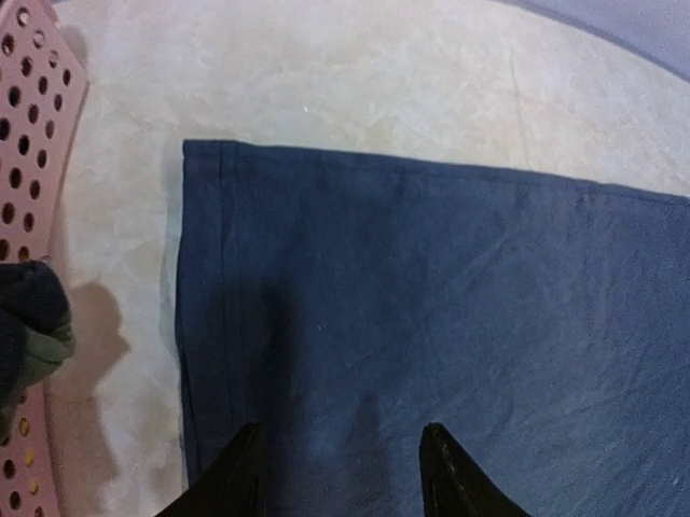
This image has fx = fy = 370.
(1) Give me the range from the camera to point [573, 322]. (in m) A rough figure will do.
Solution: About 0.17 metres.
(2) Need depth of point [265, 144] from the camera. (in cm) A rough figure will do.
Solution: About 16 centimetres.
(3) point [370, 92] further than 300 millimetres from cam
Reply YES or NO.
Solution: NO.
